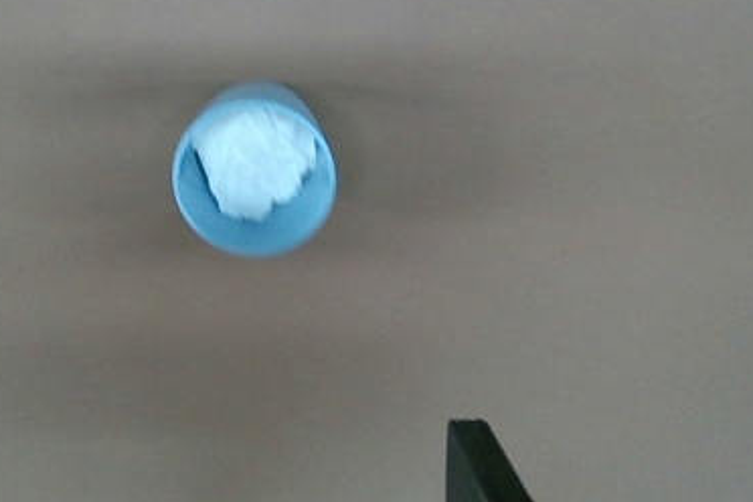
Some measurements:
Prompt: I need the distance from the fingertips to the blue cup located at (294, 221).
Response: about 0.256 m

